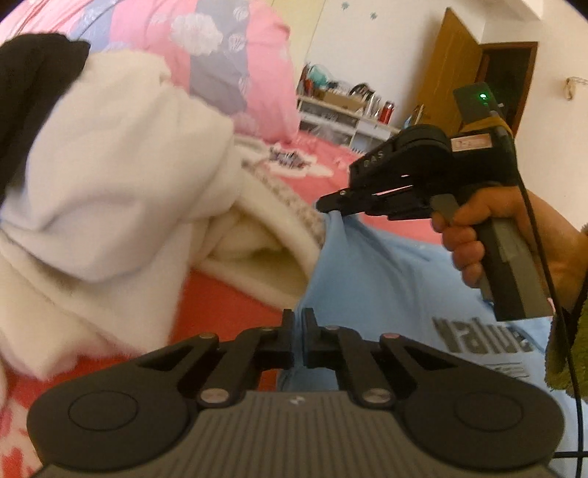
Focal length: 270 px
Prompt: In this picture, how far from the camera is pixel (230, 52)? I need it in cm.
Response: Close to 44.8 cm.

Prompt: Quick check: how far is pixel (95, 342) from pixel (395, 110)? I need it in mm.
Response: approx 2476 mm

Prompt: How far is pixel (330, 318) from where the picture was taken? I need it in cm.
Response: 17.4 cm or so.

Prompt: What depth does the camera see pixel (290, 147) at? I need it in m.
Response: Depth: 0.715 m.

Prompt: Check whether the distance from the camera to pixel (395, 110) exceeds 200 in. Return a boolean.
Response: false

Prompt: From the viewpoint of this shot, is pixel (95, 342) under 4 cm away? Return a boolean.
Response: false

